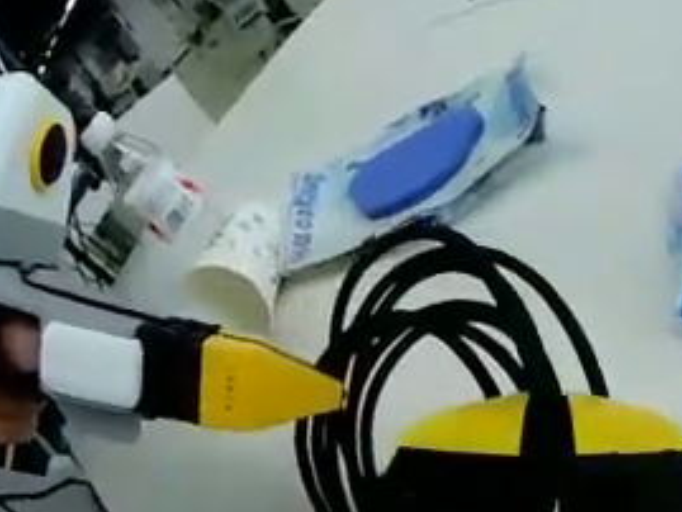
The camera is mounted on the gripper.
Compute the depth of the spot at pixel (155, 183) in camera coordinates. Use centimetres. 41.8
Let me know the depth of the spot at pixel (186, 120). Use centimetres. 217.8
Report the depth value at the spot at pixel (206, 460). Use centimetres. 34.2
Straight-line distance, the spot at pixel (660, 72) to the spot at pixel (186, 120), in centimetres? 215.4
